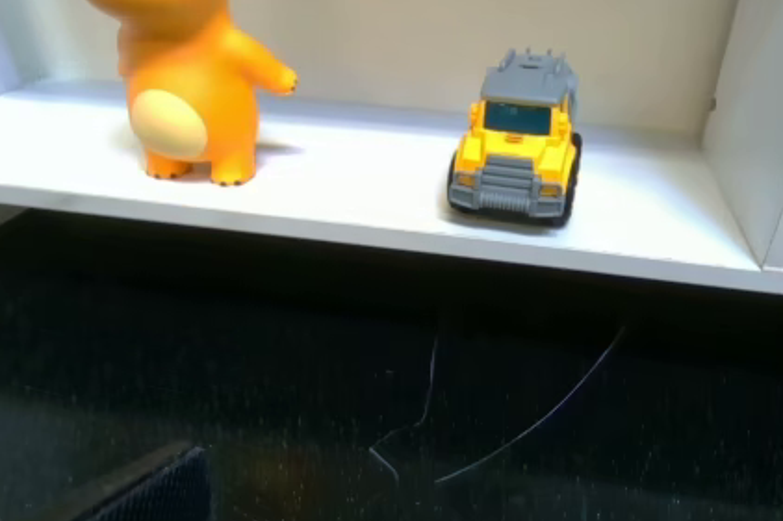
Jaw opening for the yellow truck, in millimetres? Answer: 55 mm
What distance is the white shelf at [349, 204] from the camera at, in millimetres? Answer: 323 mm
distance from camera to the yellow truck, in millimetres? Answer: 284 mm
